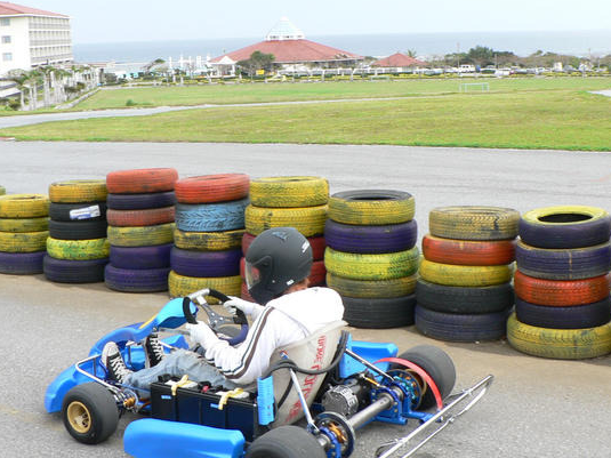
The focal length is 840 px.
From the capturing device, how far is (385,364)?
5.77 m

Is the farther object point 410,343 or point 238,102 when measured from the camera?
point 238,102

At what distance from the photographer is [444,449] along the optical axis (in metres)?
5.22

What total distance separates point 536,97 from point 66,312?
3780 centimetres

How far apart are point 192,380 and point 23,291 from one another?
488 centimetres

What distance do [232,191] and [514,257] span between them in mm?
2948

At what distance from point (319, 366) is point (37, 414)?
2.23 metres

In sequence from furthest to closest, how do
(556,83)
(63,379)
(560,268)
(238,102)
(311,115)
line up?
1. (556,83)
2. (238,102)
3. (311,115)
4. (560,268)
5. (63,379)

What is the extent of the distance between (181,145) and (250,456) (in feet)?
73.1

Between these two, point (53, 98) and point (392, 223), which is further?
point (53, 98)

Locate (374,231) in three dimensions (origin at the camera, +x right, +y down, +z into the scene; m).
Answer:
(0.61, 0.02, 7.61)

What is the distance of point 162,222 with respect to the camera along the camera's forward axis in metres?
9.21

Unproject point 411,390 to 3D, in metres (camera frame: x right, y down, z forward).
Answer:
(0.68, 1.03, 5.46)

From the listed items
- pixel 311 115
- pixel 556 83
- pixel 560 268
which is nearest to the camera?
pixel 560 268

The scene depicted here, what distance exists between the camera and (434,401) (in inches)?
224

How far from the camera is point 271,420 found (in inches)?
188

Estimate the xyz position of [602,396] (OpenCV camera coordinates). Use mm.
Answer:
(2062, 1167, 6005)

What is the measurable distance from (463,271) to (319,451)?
3.19 metres

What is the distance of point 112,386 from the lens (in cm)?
551

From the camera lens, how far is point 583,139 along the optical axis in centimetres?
2343

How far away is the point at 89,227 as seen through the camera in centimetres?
958

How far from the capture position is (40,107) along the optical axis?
5994 cm
